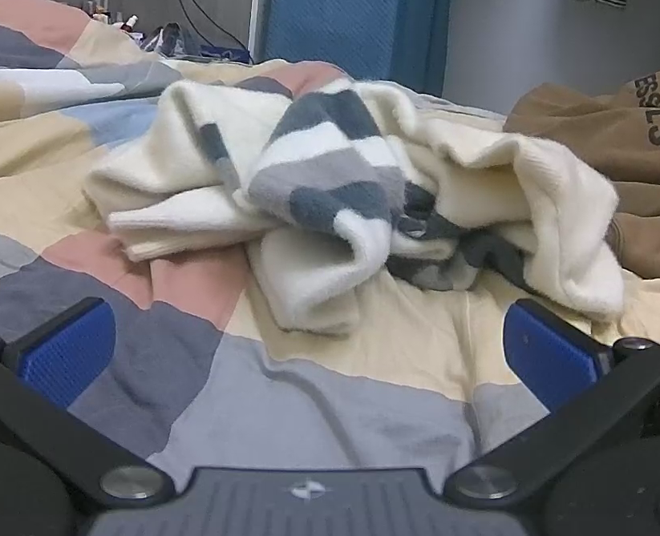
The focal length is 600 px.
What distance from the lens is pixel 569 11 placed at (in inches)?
86.55

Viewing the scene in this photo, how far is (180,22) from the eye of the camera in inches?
63.56

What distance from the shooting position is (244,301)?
440mm

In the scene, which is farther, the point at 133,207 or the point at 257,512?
the point at 133,207

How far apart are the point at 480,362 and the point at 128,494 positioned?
14.34 inches

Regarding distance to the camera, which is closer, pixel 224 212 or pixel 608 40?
pixel 224 212

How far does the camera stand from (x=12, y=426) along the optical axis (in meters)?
0.071

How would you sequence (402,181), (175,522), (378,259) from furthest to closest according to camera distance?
(402,181) → (378,259) → (175,522)

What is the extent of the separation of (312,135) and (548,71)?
2.241m

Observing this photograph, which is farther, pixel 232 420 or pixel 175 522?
pixel 232 420

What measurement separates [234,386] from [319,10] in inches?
57.20

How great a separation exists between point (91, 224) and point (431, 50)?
2161 millimetres

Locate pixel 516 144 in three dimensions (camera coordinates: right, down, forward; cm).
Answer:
(14.0, -8.9, 42.4)

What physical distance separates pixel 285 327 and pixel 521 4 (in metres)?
2.320

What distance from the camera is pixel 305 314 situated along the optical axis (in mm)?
400

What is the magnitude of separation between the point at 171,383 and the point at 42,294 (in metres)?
0.106

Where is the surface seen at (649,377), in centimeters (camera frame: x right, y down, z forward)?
(5.0, 1.9, 8.5)

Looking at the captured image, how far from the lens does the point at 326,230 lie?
395 mm

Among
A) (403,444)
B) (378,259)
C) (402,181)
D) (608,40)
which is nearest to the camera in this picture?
(403,444)

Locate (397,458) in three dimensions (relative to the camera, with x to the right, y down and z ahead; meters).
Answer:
(0.037, 0.107, 0.321)

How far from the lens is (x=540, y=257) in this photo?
1.401 ft

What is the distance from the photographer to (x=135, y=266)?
0.462 m

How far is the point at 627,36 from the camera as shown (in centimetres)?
213.2
